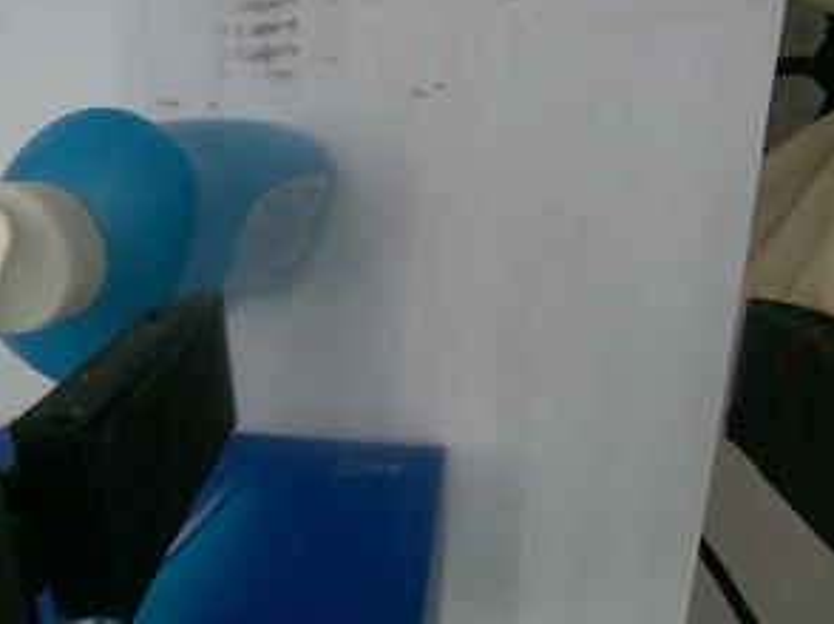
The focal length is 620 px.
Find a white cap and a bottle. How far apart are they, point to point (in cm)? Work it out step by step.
White cap: at (12, 259), depth ≈ 12.3 cm
Bottle: at (140, 214), depth ≈ 14.9 cm
Difference in the image plane ≈ 1.9 cm
Depth difference = 14.9 − 12.3 = 2.6 cm
Straight-line distance = √(difference in the image plane² + depth difference²) = √(1.9² + 2.6²) = 3.2 cm
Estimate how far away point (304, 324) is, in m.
0.32
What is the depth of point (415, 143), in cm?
30.6
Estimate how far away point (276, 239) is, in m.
0.25
